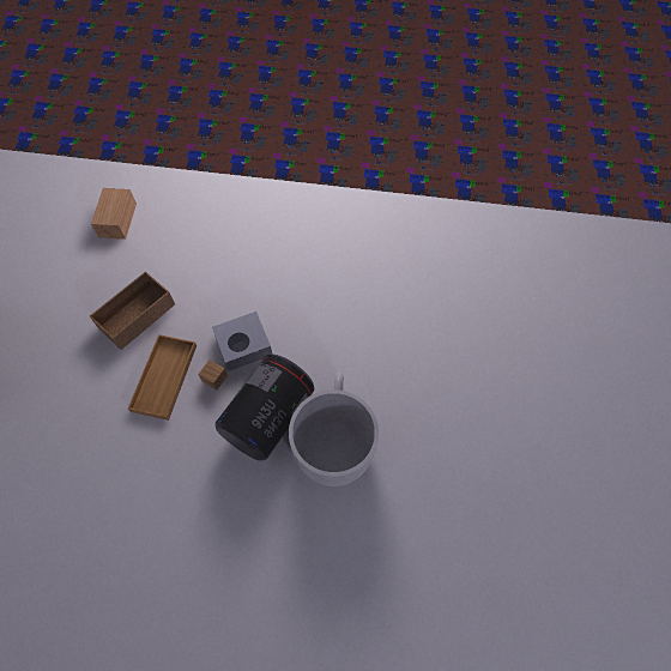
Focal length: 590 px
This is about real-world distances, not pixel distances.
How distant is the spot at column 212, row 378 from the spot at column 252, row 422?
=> 10.9 cm
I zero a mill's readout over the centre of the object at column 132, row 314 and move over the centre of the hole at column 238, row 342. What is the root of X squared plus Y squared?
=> 15.7 cm
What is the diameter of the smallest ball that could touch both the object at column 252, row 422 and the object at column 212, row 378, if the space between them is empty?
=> 4.2 cm
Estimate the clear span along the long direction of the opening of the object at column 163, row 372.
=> 10.4 cm
